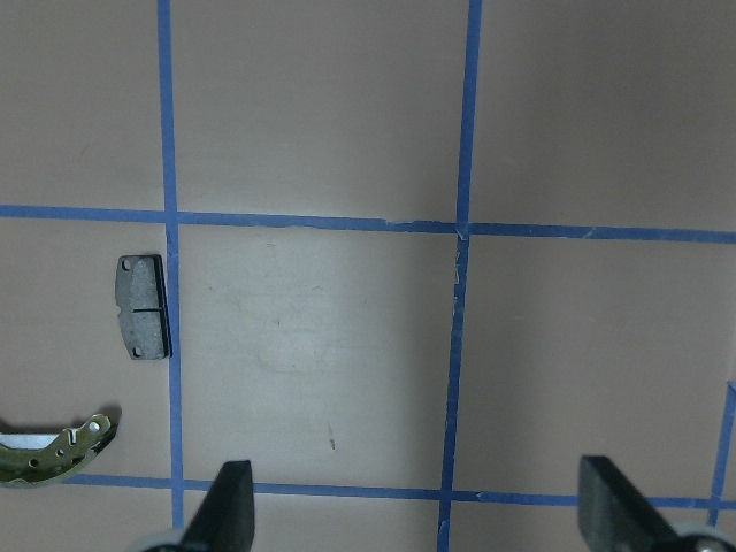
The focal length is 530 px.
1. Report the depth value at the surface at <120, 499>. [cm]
I'd say 48.4 cm.
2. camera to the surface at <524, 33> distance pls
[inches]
Its depth is about 16.3 in.
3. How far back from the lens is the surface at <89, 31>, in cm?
The surface at <89, 31> sits about 41.8 cm away.
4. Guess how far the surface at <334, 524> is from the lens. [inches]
19.1 in or so.
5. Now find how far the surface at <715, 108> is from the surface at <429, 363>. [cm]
Best guess: 30.7 cm.
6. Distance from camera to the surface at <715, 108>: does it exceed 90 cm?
No
